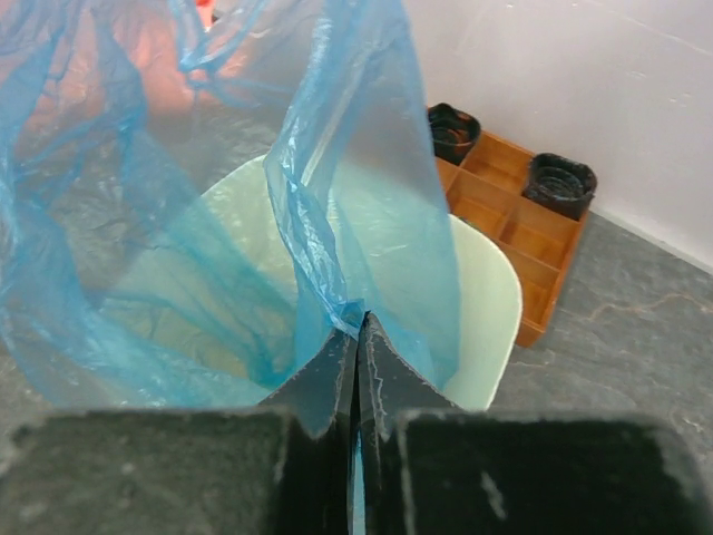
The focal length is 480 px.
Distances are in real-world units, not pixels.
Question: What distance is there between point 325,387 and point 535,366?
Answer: 20.3 in

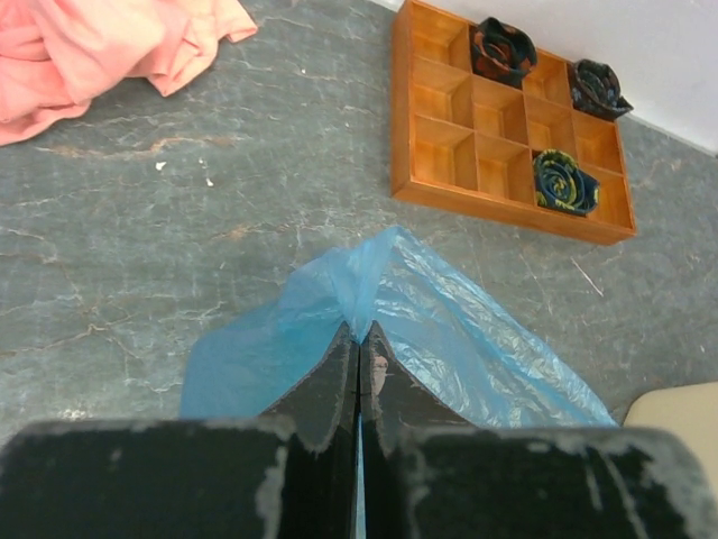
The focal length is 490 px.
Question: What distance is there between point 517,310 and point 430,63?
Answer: 12.5 in

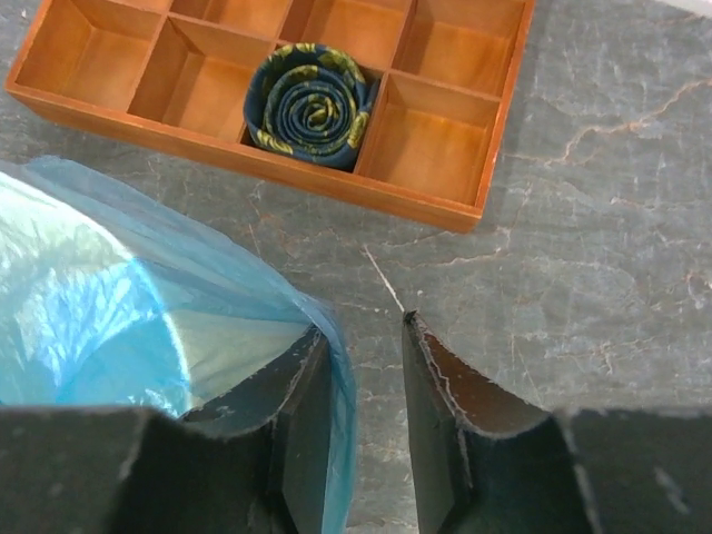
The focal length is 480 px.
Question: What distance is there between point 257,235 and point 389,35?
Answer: 7.7 in

